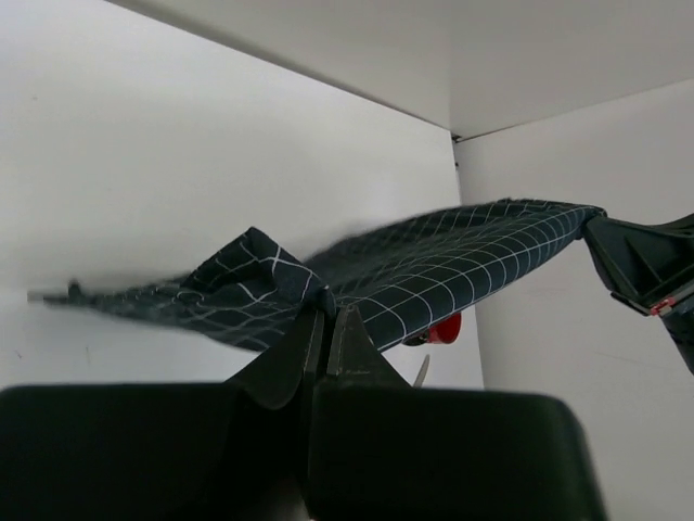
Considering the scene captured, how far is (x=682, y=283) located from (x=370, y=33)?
16.05 inches

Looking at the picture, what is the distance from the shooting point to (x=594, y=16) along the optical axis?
1.630 ft

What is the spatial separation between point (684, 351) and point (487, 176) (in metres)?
0.621

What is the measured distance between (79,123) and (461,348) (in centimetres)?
72.2

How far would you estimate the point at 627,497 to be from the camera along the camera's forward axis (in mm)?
796

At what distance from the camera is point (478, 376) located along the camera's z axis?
885mm

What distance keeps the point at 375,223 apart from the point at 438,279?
0.473m

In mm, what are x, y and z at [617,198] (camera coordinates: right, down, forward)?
(502, -123, 784)

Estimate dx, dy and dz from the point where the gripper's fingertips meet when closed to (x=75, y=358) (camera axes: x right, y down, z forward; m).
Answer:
(-0.213, 0.059, 0.191)

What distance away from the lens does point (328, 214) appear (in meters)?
0.586

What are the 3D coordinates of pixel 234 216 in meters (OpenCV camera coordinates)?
(-0.124, -0.053, 0.471)

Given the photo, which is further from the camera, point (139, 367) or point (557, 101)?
point (557, 101)

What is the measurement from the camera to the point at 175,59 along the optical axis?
43.4 cm

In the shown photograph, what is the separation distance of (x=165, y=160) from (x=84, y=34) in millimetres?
122

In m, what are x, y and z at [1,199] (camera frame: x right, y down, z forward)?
(-0.258, -0.049, 0.315)

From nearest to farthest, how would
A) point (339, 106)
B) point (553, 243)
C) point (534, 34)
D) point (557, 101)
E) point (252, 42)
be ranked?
point (553, 243)
point (252, 42)
point (534, 34)
point (339, 106)
point (557, 101)

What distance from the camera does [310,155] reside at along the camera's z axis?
57.2cm

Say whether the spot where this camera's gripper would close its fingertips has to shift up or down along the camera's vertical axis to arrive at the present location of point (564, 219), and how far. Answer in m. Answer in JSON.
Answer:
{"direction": "up", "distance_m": 0.051}

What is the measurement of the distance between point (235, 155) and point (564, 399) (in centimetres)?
78.9

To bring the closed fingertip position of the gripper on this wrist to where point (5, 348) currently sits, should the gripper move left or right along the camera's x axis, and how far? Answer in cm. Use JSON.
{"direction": "left", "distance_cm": 24.3}

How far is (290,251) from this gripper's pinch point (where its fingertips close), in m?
0.383

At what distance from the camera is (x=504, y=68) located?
24.40 inches

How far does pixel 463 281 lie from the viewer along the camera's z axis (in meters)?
0.208

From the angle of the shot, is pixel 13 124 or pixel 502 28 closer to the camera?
pixel 13 124

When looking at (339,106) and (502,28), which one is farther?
(339,106)

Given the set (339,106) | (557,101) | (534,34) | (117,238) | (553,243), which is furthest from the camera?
(557,101)

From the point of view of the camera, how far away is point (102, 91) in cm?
37.7
